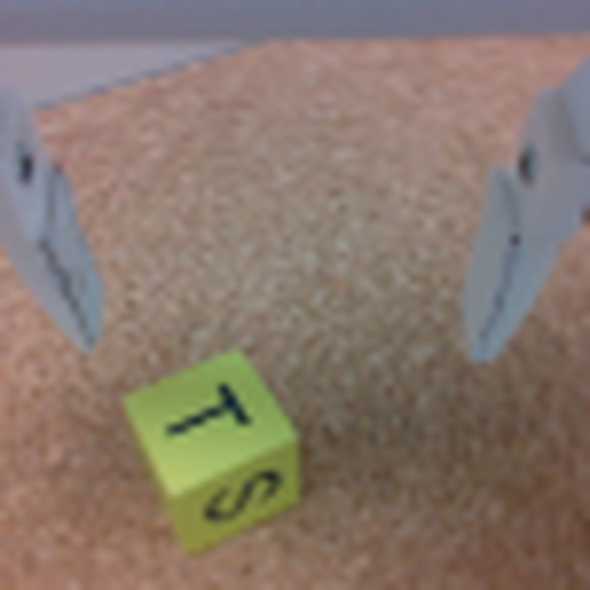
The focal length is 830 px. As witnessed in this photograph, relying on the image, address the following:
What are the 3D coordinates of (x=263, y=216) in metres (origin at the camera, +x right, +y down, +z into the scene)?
(-0.012, -0.030, 0.319)

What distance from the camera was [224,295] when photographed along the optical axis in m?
0.291

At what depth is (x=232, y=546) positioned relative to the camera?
227 millimetres

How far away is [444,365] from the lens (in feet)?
0.880

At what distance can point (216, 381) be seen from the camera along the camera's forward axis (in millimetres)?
222

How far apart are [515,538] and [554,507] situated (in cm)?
1.6

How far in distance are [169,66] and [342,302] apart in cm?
16.8

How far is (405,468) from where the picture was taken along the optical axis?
0.795ft

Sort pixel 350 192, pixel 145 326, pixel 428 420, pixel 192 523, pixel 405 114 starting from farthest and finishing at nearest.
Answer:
1. pixel 405 114
2. pixel 350 192
3. pixel 145 326
4. pixel 428 420
5. pixel 192 523

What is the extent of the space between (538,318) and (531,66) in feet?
0.519

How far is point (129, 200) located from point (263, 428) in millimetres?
147

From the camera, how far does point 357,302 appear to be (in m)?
0.288

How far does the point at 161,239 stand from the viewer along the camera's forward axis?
1.019 ft

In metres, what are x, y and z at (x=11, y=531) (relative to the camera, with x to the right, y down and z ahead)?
(-0.078, 0.065, 0.231)

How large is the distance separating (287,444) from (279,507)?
0.029m

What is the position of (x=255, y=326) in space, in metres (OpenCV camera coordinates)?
(-0.013, 0.011, 0.281)

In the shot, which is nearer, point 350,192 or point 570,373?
point 570,373

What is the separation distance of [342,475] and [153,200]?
14.2cm

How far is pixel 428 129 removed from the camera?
0.355 m

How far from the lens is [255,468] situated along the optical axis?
0.687 ft

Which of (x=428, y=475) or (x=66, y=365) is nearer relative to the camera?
(x=428, y=475)

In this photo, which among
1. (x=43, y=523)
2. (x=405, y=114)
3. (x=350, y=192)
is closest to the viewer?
(x=43, y=523)
